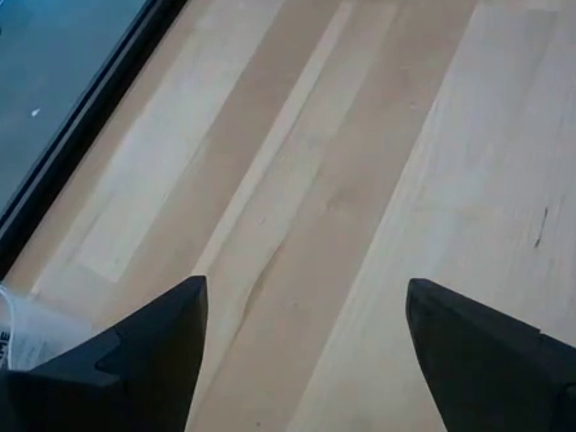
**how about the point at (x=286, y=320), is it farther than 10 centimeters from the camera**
yep

